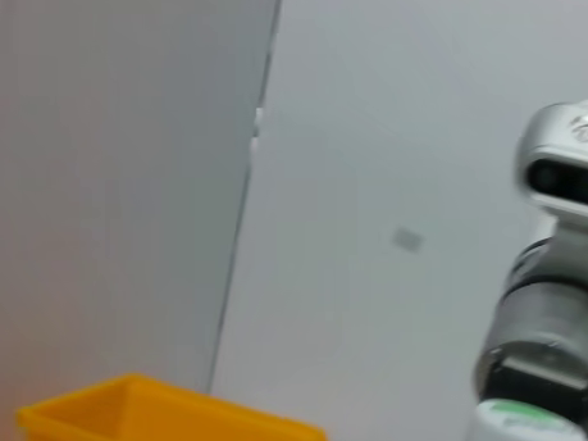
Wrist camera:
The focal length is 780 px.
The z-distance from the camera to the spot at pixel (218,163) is 83 cm.
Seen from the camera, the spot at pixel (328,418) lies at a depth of 89 cm.
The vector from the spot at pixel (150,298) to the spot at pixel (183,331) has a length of 9 cm.
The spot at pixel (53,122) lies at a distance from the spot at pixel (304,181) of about 36 cm.
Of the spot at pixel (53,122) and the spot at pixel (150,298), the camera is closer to the spot at pixel (53,122).
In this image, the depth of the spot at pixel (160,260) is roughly 76 cm.
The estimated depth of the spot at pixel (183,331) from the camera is 84 cm.
